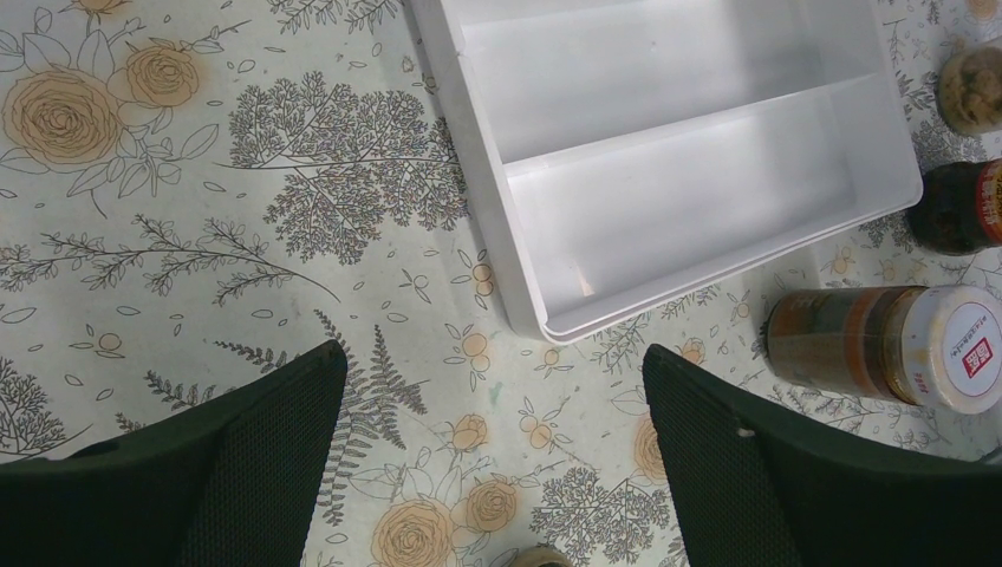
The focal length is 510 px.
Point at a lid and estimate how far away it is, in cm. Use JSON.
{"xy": [951, 333], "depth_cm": 23.0}
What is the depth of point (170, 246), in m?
0.215
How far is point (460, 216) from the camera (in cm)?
25.7
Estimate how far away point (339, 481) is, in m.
0.234
